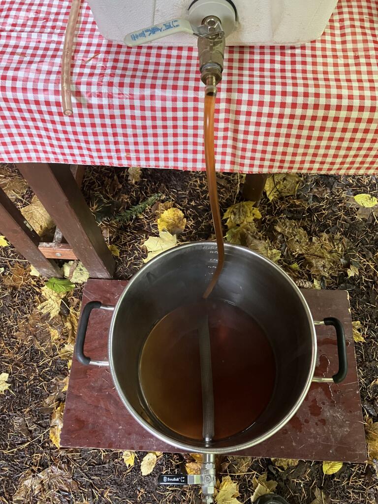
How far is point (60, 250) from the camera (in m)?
1.27
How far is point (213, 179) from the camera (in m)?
0.66
